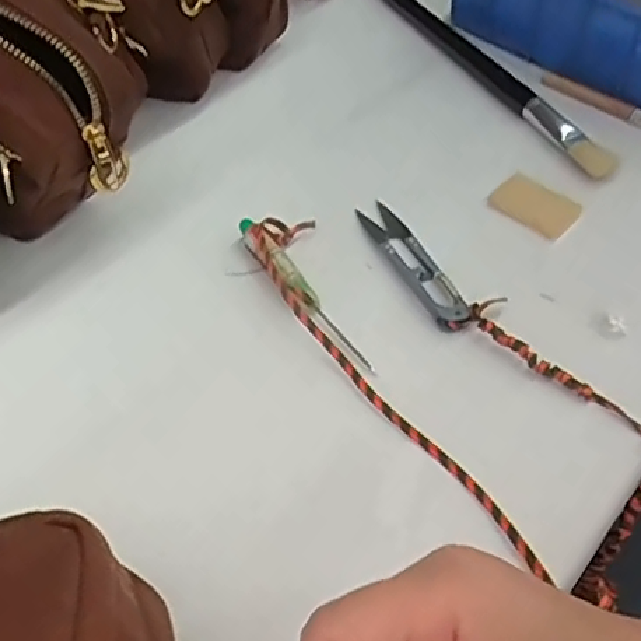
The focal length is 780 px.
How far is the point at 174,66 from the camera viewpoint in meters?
0.480

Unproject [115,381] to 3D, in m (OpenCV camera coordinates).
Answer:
(-0.105, 0.032, 0.407)

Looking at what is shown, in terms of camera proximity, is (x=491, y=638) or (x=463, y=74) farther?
(x=463, y=74)

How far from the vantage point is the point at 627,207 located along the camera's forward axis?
18.10 inches

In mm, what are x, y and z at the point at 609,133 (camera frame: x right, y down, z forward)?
(181, -117, 484)

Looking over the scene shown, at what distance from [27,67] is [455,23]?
35.1 centimetres

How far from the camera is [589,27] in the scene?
19.72 inches

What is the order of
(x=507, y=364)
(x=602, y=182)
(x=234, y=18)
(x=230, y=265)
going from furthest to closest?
(x=234, y=18) > (x=602, y=182) > (x=230, y=265) > (x=507, y=364)

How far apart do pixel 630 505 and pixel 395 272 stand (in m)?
0.164

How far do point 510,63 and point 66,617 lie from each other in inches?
19.03

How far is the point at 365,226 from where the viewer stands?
1.445 ft

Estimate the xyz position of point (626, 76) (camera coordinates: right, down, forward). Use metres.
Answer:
(0.203, -0.162, 0.512)

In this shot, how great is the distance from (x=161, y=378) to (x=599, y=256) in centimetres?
26.0

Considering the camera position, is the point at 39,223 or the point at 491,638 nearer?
the point at 491,638

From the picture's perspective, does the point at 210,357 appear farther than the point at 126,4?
No

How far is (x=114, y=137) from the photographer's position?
38.4 cm

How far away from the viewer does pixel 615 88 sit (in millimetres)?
524

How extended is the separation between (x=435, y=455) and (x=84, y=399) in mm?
186

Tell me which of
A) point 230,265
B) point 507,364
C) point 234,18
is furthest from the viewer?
point 234,18

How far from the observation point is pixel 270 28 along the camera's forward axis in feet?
1.780

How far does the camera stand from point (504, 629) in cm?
20.5

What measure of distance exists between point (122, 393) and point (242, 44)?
26.1 cm

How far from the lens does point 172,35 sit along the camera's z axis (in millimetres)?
466
